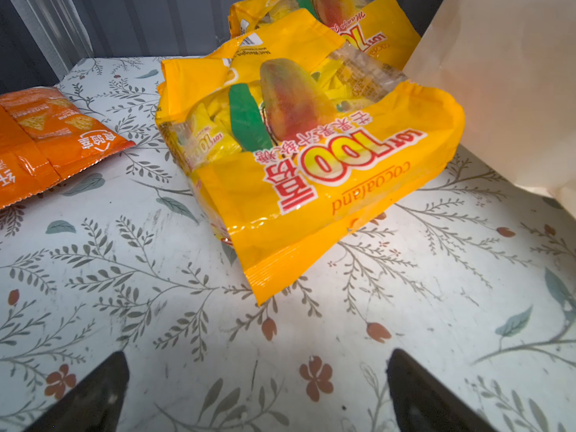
Operator: Looking across the image horizontally, which side of the paper bag located at column 524, row 48 are the gripper fingers on?
(A) right (B) left
Robot: B
Operator: Would the gripper fingertips overshoot the yellow packet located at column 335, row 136 given a forward move of 30 mm?
(A) No (B) Yes
Robot: A
Operator: Quick one: in the image, is the paper bag located at column 524, row 48 right of the yellow packet or left of it?
(A) right (B) left
Robot: A
Operator: With this view, which vertical direction should the gripper go to avoid bumping into the yellow packet?
(A) up (B) down
Robot: B
